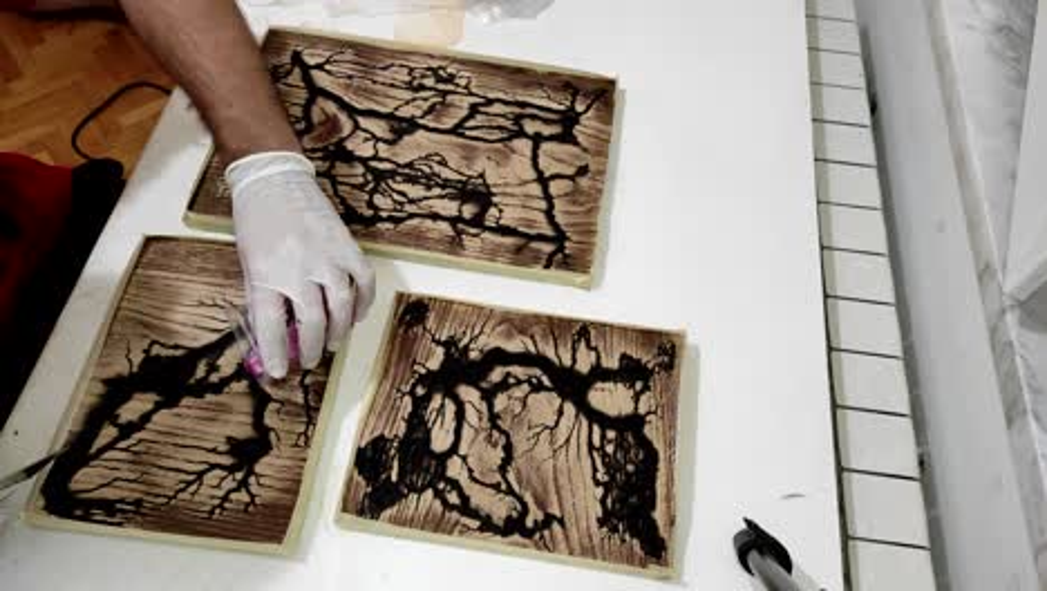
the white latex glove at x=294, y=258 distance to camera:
104.1 centimetres
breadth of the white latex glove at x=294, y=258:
9.1 centimetres
